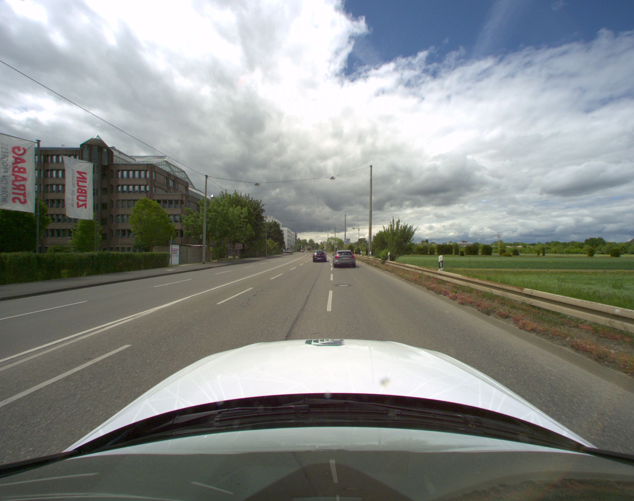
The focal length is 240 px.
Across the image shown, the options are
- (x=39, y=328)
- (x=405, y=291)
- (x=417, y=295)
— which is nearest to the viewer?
(x=39, y=328)

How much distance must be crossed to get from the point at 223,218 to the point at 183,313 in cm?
2893

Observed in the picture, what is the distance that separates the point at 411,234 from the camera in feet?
52.6

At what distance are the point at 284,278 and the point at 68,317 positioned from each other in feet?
26.4

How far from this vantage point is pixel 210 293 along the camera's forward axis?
27.7ft

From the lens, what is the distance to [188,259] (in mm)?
30605

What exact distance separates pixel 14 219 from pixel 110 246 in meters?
23.0

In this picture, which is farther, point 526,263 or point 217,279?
point 526,263

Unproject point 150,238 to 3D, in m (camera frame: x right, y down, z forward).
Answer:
(-20.05, -1.26, 27.76)

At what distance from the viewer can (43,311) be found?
6.41m

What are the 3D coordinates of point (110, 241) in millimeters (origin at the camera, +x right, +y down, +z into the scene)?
(-42859, -1591, 48176)

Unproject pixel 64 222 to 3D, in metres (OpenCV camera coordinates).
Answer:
(-52.56, -5.31, 48.62)

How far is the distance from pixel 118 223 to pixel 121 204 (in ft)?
12.8

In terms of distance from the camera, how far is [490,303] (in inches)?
202

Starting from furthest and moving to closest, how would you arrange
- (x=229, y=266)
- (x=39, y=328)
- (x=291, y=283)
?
(x=229, y=266) → (x=291, y=283) → (x=39, y=328)

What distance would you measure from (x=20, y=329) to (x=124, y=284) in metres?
7.72

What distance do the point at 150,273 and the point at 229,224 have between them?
18117 mm

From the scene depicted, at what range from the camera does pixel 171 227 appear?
28.5m

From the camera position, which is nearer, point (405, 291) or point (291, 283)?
point (405, 291)

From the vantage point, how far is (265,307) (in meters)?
6.40

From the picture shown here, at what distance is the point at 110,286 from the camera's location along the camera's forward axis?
11112 millimetres

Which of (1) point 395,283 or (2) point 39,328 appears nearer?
(2) point 39,328

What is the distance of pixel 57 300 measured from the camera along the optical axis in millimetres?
8042
